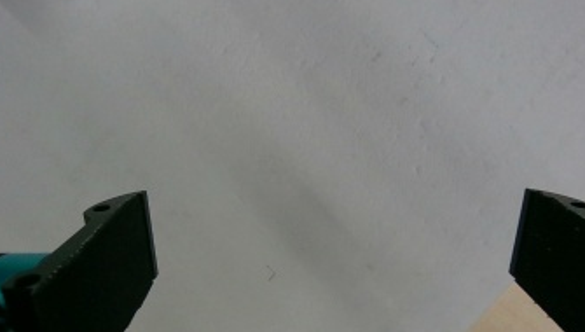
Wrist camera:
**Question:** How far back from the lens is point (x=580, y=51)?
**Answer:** Maybe 8.4 inches.

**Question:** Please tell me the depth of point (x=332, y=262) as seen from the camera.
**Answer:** 7.9 inches from the camera.

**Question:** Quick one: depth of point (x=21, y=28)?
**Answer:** Point (x=21, y=28) sits about 7.5 inches away.

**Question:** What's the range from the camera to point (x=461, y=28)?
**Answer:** 8.2 inches.

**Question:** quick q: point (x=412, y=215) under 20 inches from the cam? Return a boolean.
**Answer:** True

